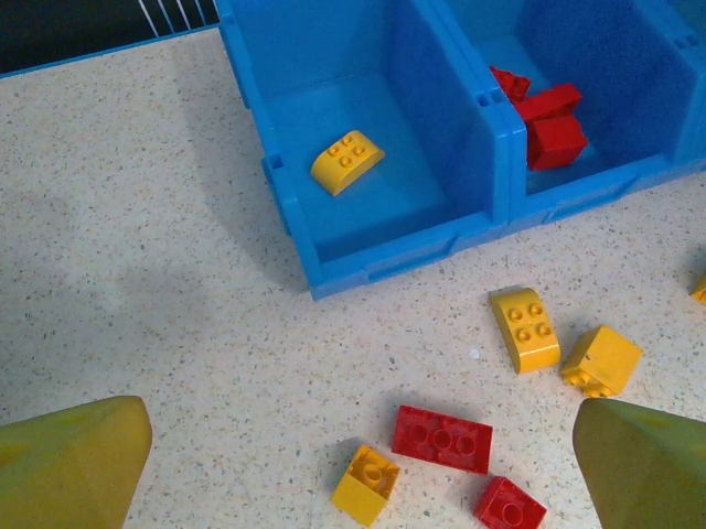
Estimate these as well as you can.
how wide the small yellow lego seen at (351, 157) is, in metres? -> 0.037 m
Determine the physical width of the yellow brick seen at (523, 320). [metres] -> 0.035 m
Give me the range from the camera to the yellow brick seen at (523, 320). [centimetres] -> 32.0 cm
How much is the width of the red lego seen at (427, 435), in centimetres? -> 3.1 cm
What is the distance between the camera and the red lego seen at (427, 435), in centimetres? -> 28.8 cm
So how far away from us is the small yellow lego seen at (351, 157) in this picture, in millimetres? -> 374 mm
